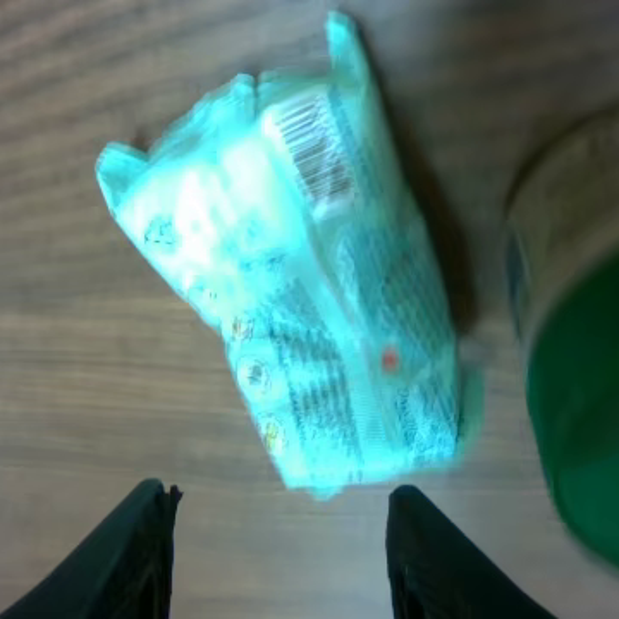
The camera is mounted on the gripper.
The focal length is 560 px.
Input: Sideways and up-down adjustment to point the claw at the teal pack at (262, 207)?
Output: 0.8 centimetres to the left, 3.8 centimetres up
Input: How far does the barcode lie from the point of view of this shot?
Output: 12.5 centimetres
Input: Which way, up or down in the wrist camera picture, should the jaws move so they point straight at the barcode?
Output: up
Input: If we only count the gripper's forward direction, how far is the teal pack from the fingertips?
Output: 5.8 centimetres
Input: How far across, left or right, is the barcode from the jaws?
Output: 0.2 centimetres to the right
